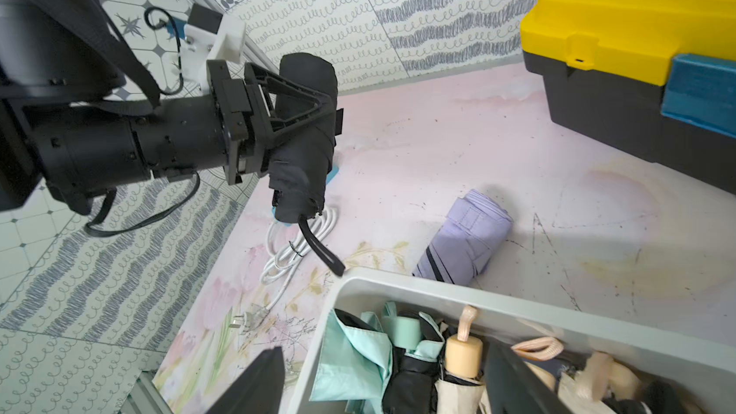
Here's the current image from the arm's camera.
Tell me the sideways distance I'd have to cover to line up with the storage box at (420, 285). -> Estimate: 0.031 metres to the right.
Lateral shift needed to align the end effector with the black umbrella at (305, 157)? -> 0.072 metres to the left or so.
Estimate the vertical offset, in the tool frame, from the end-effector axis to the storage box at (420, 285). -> It's 0.083 metres down.
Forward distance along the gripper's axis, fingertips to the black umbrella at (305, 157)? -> That'd be 0.192 metres.
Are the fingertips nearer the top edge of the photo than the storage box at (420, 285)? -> No.
